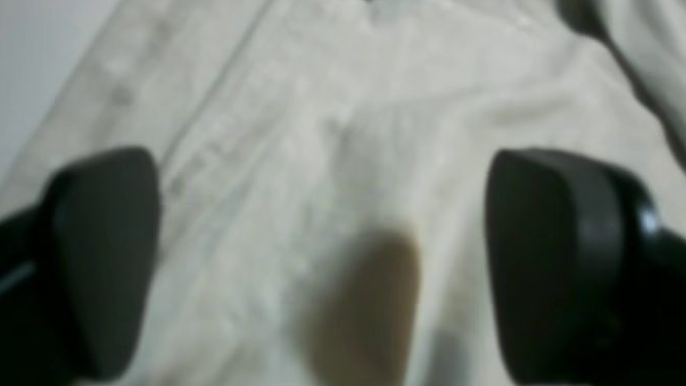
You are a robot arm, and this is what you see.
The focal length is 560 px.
camera to the surface at column 285, row 169 distance pls
[cm] Around 15.3 centimetres.
camera to the surface at column 291, row 171 distance pls
[cm] Around 15.3 centimetres.
camera to the surface at column 275, row 243 distance pls
[cm] Around 14.8 centimetres.
camera to the surface at column 156, row 363 distance pls
[cm] Around 13.5 centimetres.
camera to the surface at column 174, row 241 distance pls
[cm] Around 13.9 centimetres.
camera to the surface at column 421, row 346 distance pls
[cm] Around 14.7 centimetres.
